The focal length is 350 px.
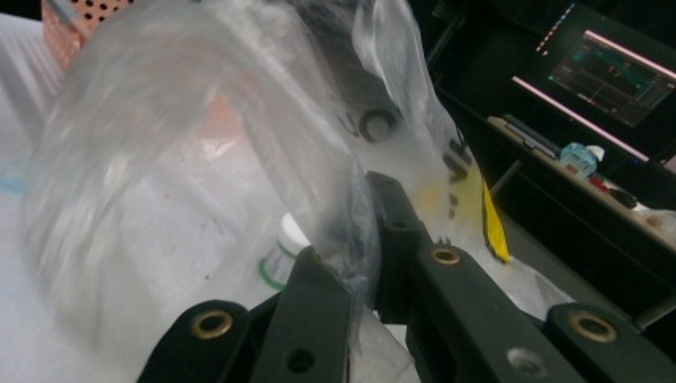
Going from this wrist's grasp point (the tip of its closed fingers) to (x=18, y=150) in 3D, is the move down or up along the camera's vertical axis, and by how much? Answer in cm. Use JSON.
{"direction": "up", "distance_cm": 3.8}

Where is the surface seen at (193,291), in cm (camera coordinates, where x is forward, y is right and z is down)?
(24.6, -10.3, 7.1)

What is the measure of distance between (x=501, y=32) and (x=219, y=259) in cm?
198.7

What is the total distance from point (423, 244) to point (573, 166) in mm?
1330

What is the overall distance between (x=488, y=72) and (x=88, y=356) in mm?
2034

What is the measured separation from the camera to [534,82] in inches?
56.81

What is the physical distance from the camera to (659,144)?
4.044ft

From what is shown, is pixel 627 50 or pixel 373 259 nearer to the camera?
pixel 373 259

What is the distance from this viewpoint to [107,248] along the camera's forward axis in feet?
0.79

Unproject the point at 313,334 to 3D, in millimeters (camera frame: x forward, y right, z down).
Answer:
(54, -4, 22)

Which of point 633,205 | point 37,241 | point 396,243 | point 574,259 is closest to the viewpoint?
point 396,243

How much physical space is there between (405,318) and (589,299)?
1740 mm

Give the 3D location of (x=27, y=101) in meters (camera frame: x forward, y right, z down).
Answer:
(0.318, -0.286, -0.083)

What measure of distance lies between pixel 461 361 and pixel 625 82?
1664mm

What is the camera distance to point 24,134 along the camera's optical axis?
0.29m

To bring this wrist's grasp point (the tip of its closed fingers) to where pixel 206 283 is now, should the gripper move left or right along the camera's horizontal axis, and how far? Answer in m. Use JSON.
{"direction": "left", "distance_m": 0.106}

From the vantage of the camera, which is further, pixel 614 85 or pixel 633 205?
pixel 614 85

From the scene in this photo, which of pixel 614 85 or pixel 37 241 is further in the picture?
pixel 614 85

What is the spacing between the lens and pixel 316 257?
2.99 inches

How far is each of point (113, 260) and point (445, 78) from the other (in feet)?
6.72

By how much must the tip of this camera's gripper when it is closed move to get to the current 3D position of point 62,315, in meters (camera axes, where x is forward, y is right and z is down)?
(0.085, -0.166, 0.064)

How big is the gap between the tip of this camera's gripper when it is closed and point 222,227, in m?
0.23

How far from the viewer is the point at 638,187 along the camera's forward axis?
127.7cm

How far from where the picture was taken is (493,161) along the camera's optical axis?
1596 millimetres

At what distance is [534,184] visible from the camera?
1508 millimetres

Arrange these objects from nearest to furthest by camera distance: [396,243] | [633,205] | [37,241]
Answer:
[396,243]
[37,241]
[633,205]

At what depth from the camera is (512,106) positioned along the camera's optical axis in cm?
156.4
